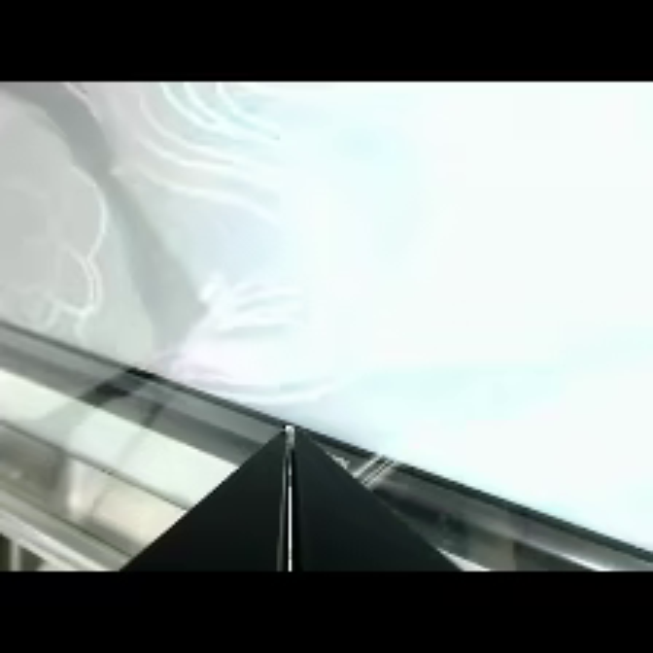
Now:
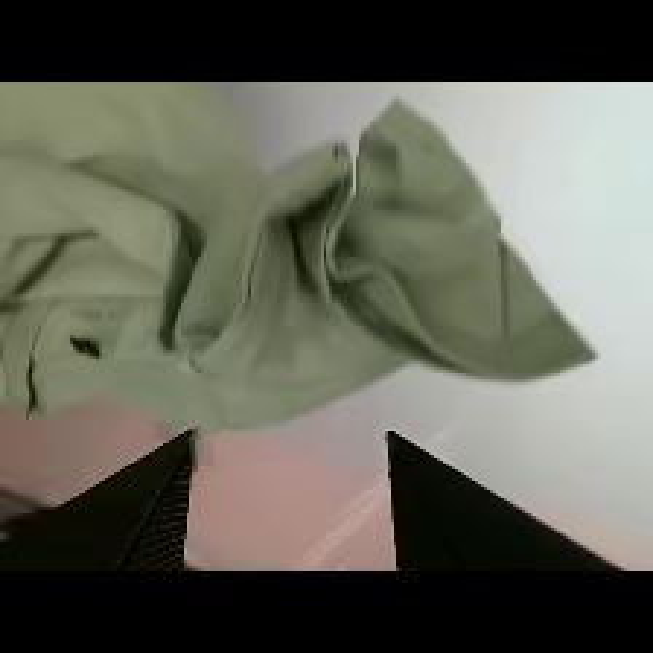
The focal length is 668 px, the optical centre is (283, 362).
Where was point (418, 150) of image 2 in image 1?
out of view
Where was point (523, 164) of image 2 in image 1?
out of view
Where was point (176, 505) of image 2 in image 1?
on the gripper
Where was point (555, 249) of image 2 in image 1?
out of view
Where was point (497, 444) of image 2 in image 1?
out of view
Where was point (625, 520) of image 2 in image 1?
out of view
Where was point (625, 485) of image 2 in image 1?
out of view
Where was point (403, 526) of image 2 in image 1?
on the gripper
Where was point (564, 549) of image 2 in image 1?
on the gripper
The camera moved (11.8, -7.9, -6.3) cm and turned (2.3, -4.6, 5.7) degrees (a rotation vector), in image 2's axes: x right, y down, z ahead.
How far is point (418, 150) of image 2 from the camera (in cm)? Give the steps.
Same point in image 1: out of view, so can't triangulate
Depth ~ 25.6 cm
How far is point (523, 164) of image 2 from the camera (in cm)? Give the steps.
Same point in image 1: out of view, so can't triangulate
Depth ~ 24.0 cm
